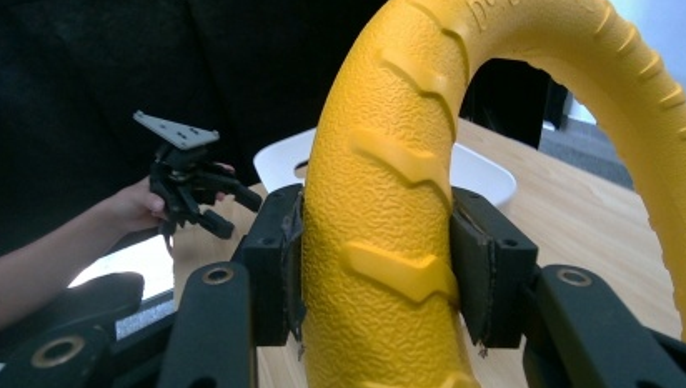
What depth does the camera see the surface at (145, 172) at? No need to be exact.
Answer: 133 cm.
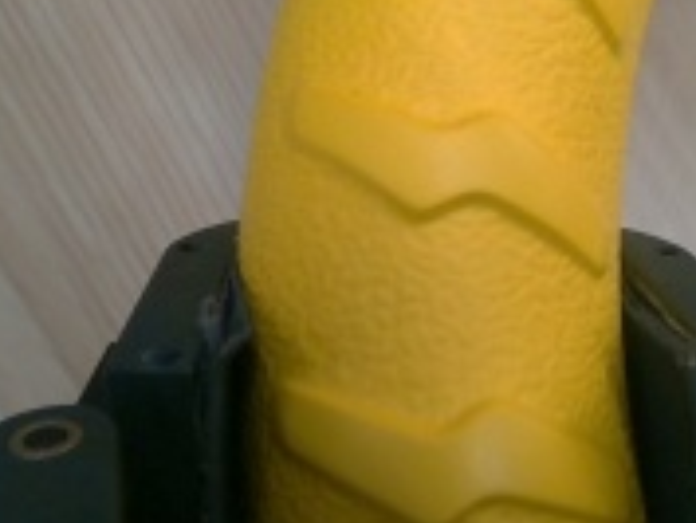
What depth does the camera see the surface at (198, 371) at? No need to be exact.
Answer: 7 cm.
